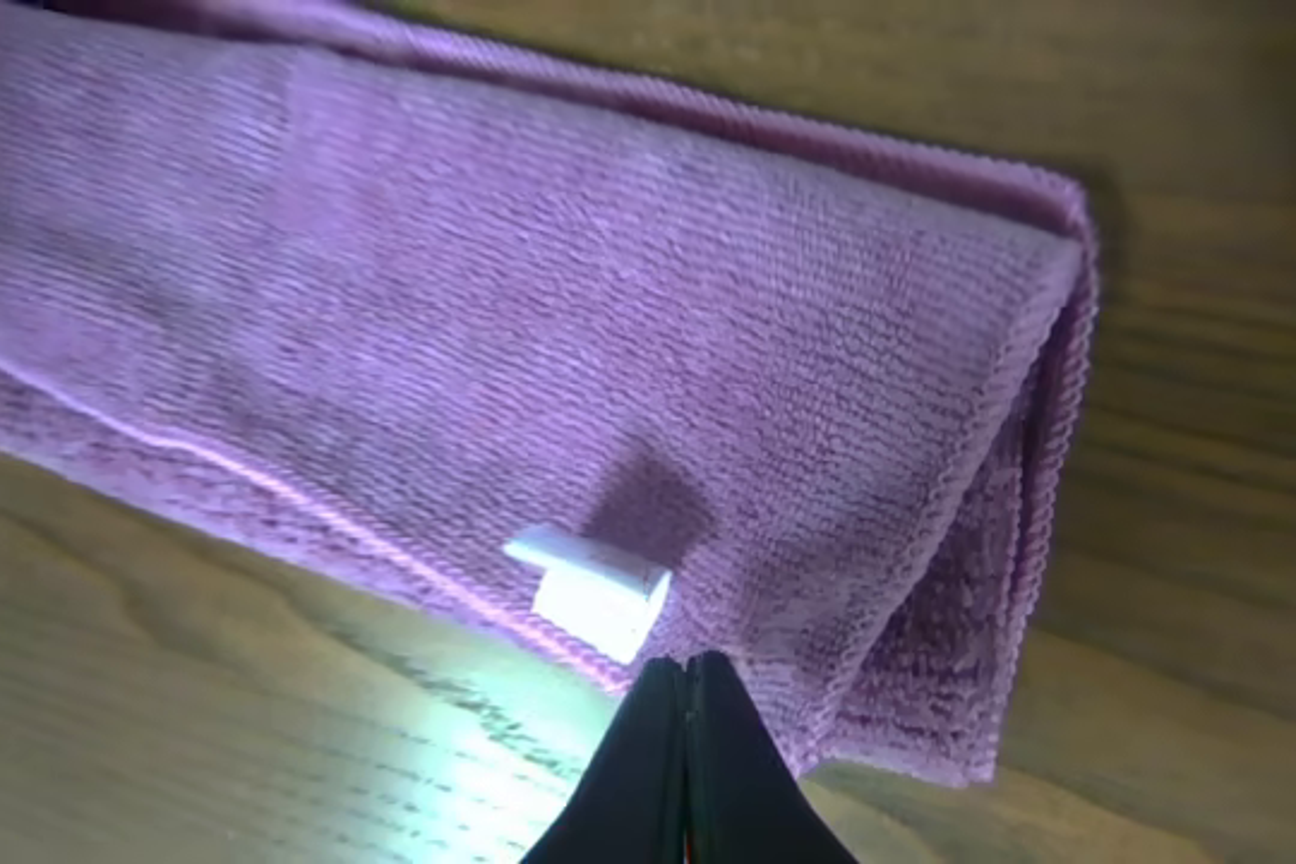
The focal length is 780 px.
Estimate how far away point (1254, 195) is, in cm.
12.7
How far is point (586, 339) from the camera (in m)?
0.140
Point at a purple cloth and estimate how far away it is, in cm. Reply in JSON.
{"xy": [397, 289], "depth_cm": 14.9}
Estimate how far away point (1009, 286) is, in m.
0.120
